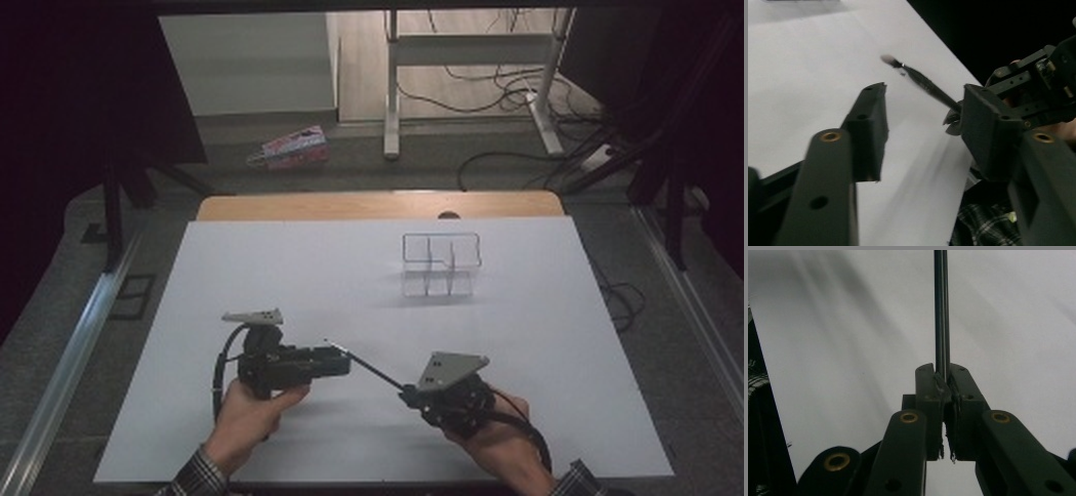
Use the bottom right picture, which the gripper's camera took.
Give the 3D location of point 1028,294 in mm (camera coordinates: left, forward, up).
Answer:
(-129, 242, 87)

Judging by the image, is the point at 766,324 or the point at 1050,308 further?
the point at 1050,308

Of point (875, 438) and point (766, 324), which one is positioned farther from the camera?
point (766, 324)

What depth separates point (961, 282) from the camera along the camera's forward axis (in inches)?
9.73

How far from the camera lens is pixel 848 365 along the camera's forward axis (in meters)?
0.193

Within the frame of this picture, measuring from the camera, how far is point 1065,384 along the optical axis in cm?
19.1

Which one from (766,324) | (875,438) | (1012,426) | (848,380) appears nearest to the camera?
(1012,426)

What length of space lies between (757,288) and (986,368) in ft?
0.787

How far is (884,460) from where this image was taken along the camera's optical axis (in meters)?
0.055

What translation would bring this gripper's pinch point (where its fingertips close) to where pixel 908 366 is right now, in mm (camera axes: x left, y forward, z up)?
(15, 82, 12)

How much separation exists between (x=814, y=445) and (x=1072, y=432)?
198 millimetres

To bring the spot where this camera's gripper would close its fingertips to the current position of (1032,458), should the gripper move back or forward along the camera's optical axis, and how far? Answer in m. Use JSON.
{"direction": "back", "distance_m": 0.058}

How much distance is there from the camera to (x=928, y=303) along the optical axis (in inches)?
9.04

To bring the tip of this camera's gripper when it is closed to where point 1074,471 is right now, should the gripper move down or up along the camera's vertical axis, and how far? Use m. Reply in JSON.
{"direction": "down", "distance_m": 0.018}

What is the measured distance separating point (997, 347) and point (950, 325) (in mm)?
50

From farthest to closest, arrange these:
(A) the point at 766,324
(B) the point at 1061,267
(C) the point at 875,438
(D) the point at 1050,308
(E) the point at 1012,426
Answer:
(B) the point at 1061,267 > (D) the point at 1050,308 > (A) the point at 766,324 > (C) the point at 875,438 > (E) the point at 1012,426

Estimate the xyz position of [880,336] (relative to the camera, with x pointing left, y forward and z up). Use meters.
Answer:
(0.029, 0.208, 0.034)

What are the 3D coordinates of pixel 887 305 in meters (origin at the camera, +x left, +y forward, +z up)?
(0.024, 0.226, 0.068)

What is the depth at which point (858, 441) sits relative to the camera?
0.538 feet

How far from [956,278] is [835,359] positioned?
160 mm

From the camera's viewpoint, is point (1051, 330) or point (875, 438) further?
point (1051, 330)

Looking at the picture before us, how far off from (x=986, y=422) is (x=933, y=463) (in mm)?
102

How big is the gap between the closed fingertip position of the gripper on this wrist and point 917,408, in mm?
34

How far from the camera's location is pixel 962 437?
7.8 cm

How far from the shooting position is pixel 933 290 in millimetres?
239

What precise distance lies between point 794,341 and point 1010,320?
20.8 centimetres

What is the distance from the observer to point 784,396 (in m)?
0.178
